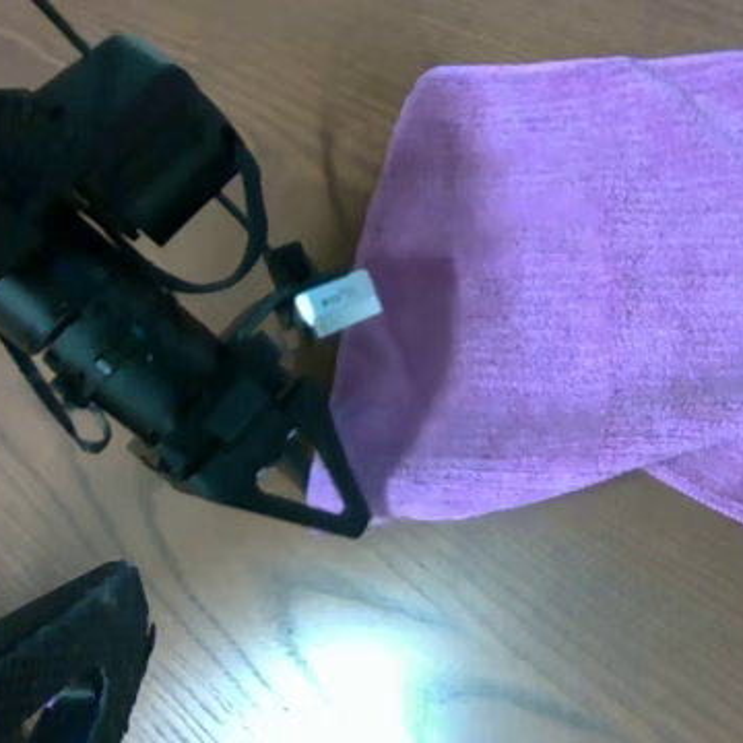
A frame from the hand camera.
In the photo, the purple cloth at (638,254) is found to the right of the gripper.
The purple cloth sits 365mm from the camera.
